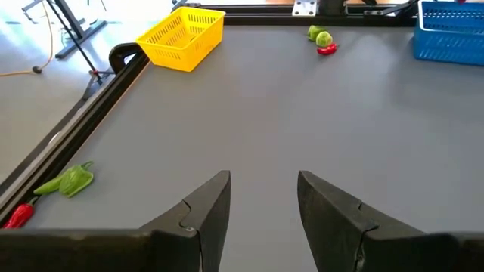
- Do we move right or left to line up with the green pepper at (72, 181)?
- left
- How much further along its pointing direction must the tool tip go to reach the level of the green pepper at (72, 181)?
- about 6.4in
